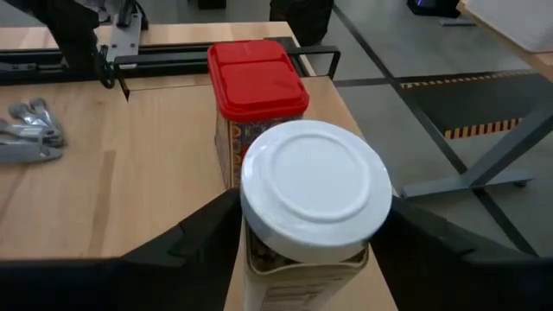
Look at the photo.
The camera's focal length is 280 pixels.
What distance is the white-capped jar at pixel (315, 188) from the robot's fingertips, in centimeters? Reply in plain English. Straight-line range from the fingertips to the white-capped jar at pixel (315, 188): 2.9 cm.
